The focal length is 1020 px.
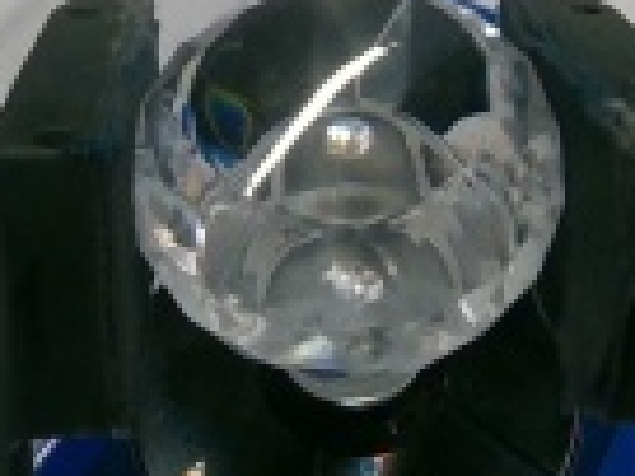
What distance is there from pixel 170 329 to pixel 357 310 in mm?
30

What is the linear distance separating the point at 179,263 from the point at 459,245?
24mm

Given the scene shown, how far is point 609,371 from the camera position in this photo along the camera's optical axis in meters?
0.09

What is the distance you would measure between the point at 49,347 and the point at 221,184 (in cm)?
2.0

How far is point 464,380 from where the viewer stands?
10.8 centimetres

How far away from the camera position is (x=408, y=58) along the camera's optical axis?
90 mm

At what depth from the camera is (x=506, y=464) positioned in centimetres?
10.6

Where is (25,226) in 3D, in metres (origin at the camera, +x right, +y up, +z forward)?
(-0.023, 0.001, 0.079)

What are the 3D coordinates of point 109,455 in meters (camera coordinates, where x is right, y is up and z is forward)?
(-0.033, -0.034, 0.161)

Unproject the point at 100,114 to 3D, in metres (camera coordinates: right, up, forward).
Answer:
(-0.018, 0.010, 0.082)

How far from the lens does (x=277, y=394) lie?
0.337 ft

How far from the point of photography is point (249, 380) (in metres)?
0.11

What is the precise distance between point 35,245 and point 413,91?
35 mm

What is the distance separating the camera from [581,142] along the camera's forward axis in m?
0.09

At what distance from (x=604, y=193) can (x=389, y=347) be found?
22 mm

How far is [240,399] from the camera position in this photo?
0.10m

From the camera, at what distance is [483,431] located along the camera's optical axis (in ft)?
0.35
